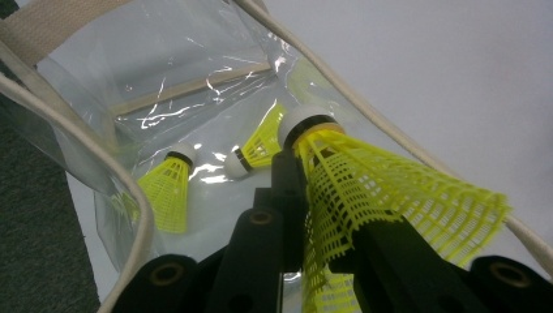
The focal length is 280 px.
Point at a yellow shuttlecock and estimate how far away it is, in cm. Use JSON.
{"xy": [163, 184], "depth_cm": 24.6}
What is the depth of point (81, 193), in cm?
26.4
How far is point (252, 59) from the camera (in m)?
0.328
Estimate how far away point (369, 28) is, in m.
0.383
